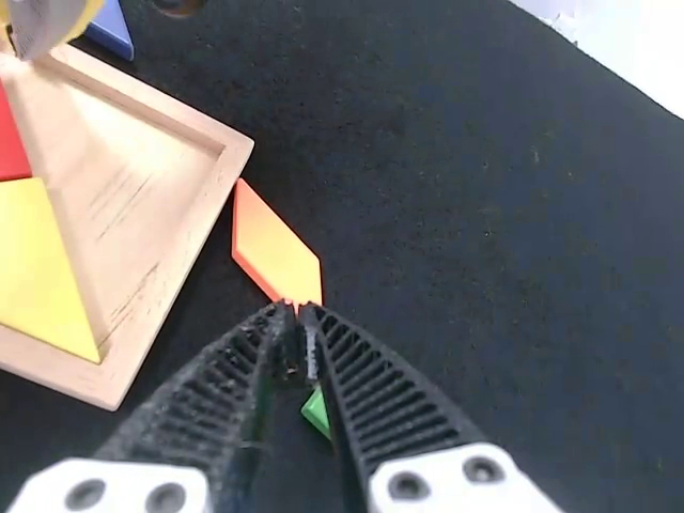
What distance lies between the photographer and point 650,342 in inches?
10.73

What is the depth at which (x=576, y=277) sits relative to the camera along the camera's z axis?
10.71 inches

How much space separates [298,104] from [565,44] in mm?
272

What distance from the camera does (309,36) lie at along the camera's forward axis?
27.6cm

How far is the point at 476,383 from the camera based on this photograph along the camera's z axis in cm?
21.4

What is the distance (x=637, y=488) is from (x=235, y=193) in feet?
0.745

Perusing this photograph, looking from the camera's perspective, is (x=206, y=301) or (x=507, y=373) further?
(x=507, y=373)

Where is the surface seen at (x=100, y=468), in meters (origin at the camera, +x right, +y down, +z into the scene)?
(-0.036, 0.034, 0.076)

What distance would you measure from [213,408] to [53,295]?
9.6 centimetres

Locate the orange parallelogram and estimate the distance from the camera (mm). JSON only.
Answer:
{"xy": [276, 255], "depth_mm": 195}

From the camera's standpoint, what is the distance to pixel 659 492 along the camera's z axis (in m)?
0.229

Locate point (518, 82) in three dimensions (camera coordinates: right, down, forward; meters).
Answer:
(0.127, -0.116, 0.339)

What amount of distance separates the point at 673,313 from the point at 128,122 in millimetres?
317

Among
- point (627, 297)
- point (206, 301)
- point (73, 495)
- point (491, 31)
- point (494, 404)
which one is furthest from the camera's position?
point (491, 31)

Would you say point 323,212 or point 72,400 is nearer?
point 72,400

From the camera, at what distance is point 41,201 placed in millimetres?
169

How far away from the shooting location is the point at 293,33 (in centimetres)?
27.2

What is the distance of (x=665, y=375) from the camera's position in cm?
26.6
